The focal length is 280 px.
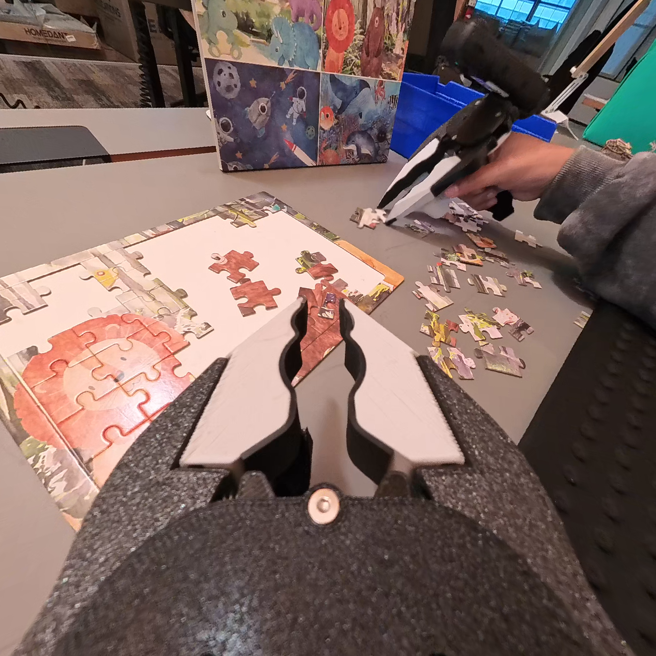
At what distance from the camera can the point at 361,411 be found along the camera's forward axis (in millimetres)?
75

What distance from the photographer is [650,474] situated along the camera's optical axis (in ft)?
0.596

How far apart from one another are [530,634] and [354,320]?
0.300 ft

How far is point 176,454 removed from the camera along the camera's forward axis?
2.52 inches

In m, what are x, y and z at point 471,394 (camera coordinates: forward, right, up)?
(0.220, 0.115, -0.053)

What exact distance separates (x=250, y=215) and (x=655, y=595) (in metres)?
0.408

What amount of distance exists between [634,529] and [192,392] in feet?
0.814

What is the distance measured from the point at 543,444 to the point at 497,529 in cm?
18.3

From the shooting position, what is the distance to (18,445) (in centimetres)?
14.5

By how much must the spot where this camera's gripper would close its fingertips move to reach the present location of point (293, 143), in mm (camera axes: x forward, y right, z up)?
(243, -49, 251)

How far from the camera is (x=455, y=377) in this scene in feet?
0.752

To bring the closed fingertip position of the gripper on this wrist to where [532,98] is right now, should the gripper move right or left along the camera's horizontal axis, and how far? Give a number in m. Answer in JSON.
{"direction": "right", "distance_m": 0.205}

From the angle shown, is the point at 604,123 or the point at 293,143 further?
the point at 604,123

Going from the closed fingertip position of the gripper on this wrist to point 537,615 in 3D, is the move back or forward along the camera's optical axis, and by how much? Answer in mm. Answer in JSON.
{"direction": "back", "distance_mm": 113}

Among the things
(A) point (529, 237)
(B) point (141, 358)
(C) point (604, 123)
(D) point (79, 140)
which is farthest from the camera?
(C) point (604, 123)

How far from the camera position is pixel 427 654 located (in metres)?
0.037

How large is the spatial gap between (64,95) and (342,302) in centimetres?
314.3

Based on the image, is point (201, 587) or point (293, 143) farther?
point (293, 143)

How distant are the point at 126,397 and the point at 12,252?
0.569 ft

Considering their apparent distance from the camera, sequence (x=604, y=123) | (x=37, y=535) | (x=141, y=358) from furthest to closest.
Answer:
(x=604, y=123) → (x=141, y=358) → (x=37, y=535)

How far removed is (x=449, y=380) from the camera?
8.6cm

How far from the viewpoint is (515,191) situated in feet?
1.085

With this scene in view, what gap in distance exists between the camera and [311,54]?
347 millimetres

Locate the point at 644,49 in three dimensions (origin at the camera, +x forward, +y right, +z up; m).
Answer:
(4.242, 4.879, 4.289)

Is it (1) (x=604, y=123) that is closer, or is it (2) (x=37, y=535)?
(2) (x=37, y=535)

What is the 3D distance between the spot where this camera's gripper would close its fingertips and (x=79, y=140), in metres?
0.432

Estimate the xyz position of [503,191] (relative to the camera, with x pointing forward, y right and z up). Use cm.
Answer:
(34.7, 22.2, 17.2)
